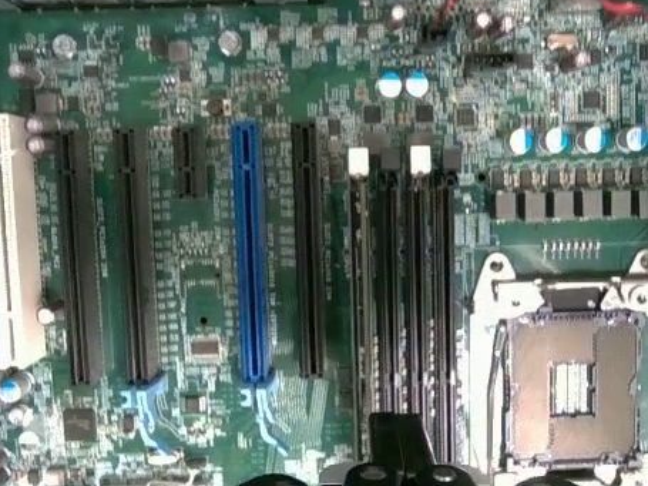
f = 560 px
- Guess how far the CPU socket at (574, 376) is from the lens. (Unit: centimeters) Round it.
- It's roughly 20cm from the lens.
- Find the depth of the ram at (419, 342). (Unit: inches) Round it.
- That's 8in.
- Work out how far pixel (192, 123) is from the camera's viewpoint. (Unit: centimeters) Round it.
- Approximately 20cm.
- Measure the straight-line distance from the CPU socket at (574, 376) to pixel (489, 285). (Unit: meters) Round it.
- About 0.05m apart.
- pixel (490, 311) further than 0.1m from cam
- yes
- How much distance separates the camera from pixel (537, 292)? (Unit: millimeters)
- Around 201mm.
